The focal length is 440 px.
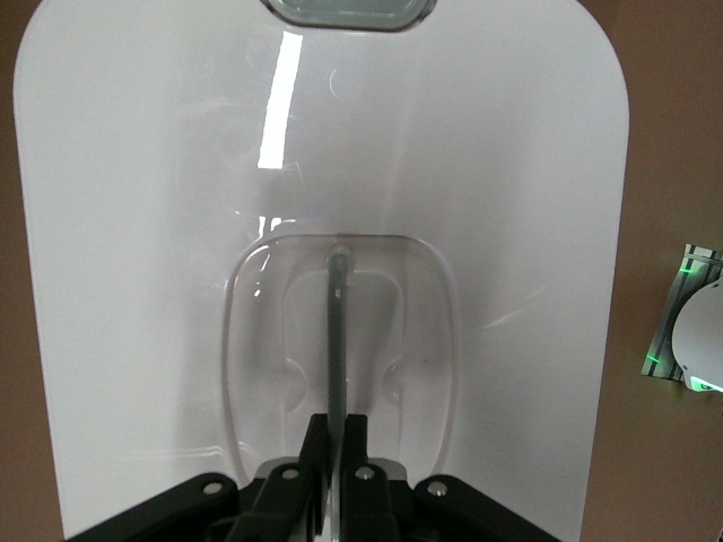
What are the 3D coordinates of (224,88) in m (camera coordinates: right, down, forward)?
(-0.059, -0.078, 0.182)

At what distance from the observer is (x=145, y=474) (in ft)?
0.603

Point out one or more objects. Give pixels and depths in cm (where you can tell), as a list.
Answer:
- grey clip [348,12]
- recessed handle [379,305]: 19.8 cm

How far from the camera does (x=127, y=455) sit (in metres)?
0.184

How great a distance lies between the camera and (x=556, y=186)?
0.664 feet

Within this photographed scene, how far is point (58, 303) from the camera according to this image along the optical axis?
0.172 metres

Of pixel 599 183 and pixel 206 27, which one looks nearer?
pixel 206 27

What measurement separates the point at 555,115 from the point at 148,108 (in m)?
0.174

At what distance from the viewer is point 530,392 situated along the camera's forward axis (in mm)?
216

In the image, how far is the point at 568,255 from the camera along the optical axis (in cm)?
20.9

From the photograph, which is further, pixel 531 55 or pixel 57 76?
pixel 531 55

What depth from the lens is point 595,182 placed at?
7.97 inches

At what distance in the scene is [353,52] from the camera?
0.188 m

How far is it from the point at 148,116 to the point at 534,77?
16.4cm

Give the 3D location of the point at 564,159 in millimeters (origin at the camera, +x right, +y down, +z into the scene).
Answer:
(91, -53, 200)

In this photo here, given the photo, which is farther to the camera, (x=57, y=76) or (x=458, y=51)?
(x=458, y=51)

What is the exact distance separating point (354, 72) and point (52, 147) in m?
0.123

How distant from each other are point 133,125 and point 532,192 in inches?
6.86
